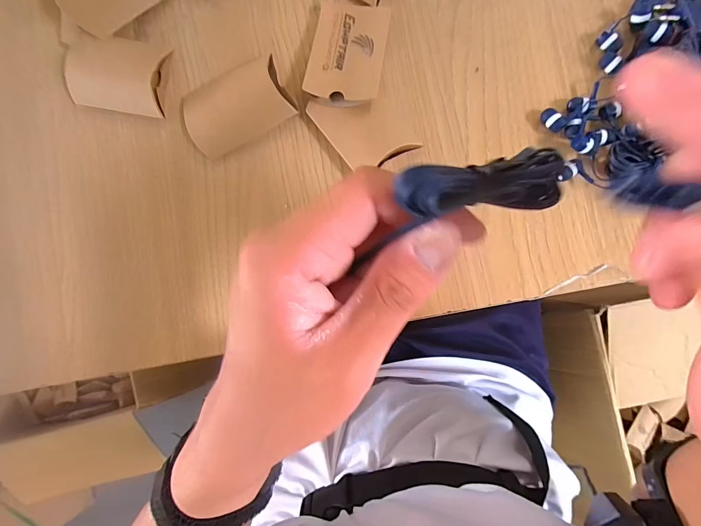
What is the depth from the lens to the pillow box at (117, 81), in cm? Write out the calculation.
Edge pixels: (64, 65), (157, 81)
True size parallel to the image plane ≈ 8.0 cm
Size in pixels = √((157 - 64)² + (81 - 65)²) = 94 px
Focal length ≈ 350 px
Distance from the camera = focal length × true size / size in pixels = 350 × 8.0 / 94 = 29.8 cm
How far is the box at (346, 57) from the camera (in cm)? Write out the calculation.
Edge pixels: (361, 5), (345, 100)
True size parallel to the image plane ≈ 7.5 cm
Size in pixels = √((361 - 345)² + (100 - 5)²) = 96 px
Distance from the camera = focal length × true size / size in pixels = 350 × 7.5 / 96 = 27.3 cm
